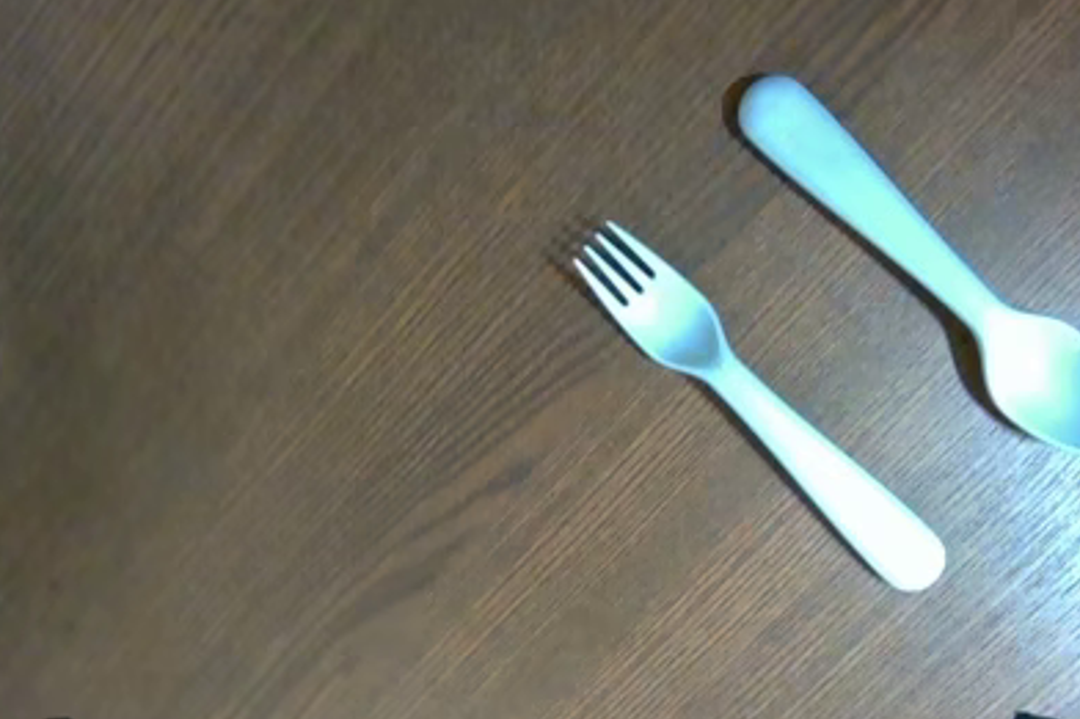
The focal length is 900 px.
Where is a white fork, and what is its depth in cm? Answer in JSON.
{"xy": [662, 312], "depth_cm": 29.2}
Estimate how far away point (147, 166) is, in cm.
30.3
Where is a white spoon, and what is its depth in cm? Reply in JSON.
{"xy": [1056, 389], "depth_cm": 28.3}
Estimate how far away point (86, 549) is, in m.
0.33
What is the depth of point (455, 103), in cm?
29.2
